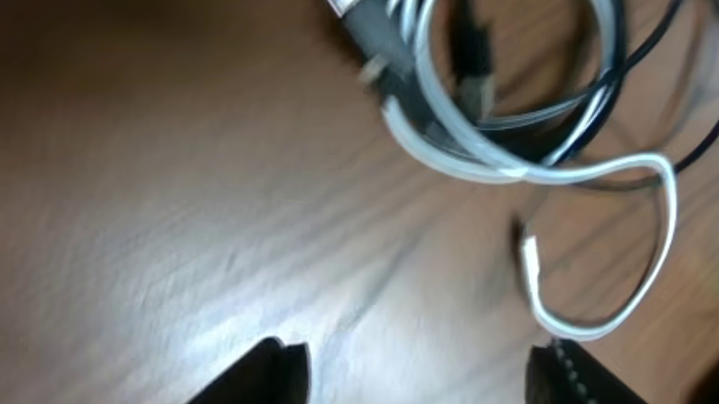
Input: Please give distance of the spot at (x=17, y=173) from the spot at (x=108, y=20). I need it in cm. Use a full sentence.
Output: Between the spot at (x=17, y=173) and the spot at (x=108, y=20), the distance is 5.0 cm.
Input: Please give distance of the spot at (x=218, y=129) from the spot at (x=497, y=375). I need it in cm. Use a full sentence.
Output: Between the spot at (x=218, y=129) and the spot at (x=497, y=375), the distance is 15.9 cm.
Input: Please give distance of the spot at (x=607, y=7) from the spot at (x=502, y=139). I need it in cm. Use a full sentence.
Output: Between the spot at (x=607, y=7) and the spot at (x=502, y=139), the distance is 7.0 cm.
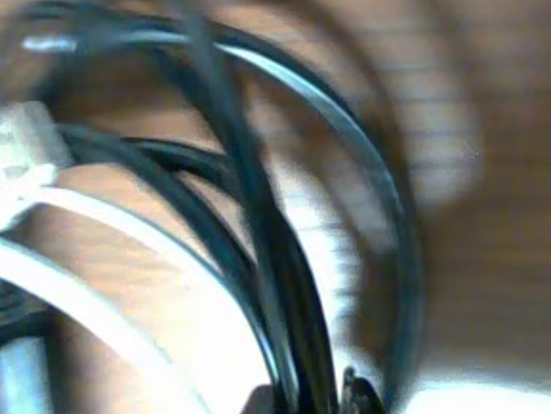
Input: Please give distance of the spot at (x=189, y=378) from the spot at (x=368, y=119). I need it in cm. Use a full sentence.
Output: Between the spot at (x=189, y=378) and the spot at (x=368, y=119), the distance is 6.0 cm.
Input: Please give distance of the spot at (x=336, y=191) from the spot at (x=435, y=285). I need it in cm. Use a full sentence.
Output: Between the spot at (x=336, y=191) and the spot at (x=435, y=285), the distance is 2.2 cm.
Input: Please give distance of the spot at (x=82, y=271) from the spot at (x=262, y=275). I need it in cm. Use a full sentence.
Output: Between the spot at (x=82, y=271) and the spot at (x=262, y=275), the distance is 5.0 cm.
